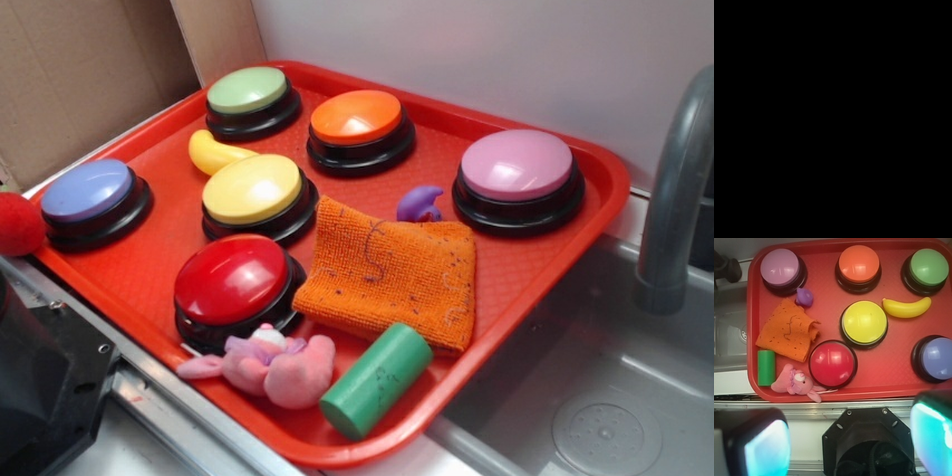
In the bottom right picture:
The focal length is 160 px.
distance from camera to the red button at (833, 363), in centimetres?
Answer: 26.5
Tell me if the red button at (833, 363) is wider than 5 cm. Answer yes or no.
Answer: yes
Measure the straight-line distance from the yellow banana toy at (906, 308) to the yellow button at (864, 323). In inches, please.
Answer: 3.2
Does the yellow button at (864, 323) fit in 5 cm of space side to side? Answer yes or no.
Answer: no
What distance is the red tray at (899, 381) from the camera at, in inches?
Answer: 11.7
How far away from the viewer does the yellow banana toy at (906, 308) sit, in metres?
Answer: 0.282
